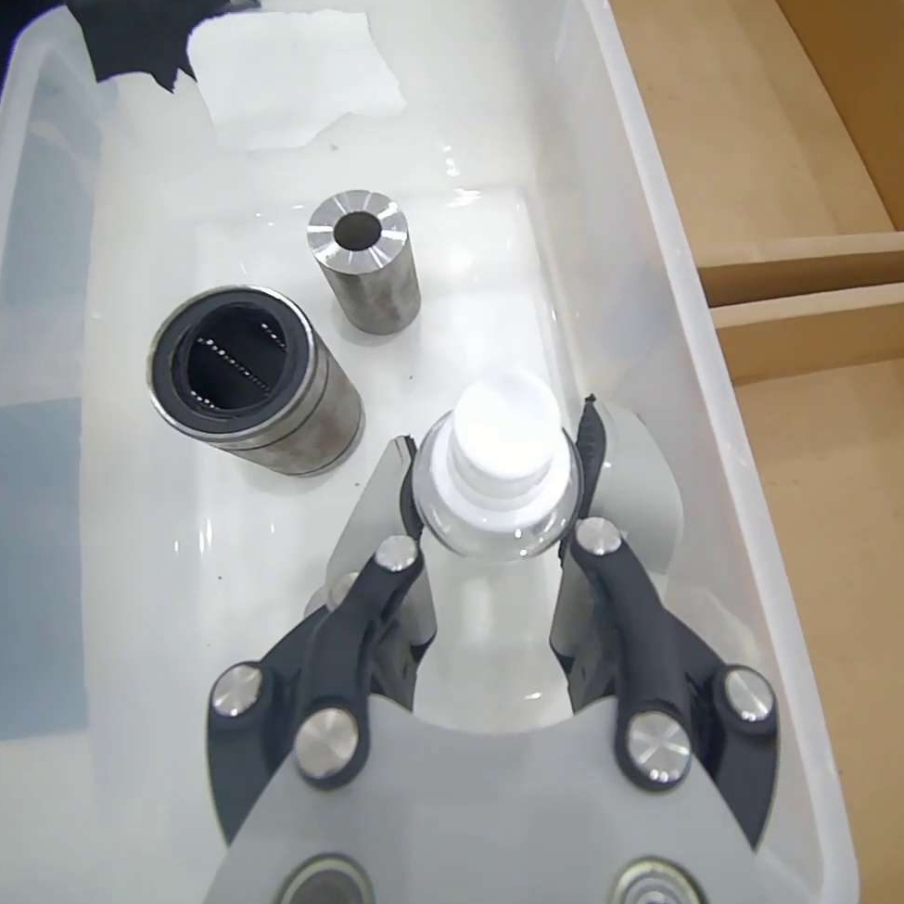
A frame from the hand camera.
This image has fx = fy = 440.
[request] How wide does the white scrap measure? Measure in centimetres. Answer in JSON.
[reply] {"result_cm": 4.7}
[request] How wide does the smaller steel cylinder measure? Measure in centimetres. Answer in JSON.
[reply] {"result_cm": 3.7}
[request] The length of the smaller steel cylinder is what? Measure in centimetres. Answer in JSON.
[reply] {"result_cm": 5.9}
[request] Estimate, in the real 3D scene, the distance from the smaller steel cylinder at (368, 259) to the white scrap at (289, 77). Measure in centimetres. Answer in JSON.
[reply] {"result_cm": 7.8}
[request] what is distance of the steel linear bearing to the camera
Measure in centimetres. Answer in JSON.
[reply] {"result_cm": 17.6}
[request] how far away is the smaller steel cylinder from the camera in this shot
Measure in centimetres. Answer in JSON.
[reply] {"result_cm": 16.5}
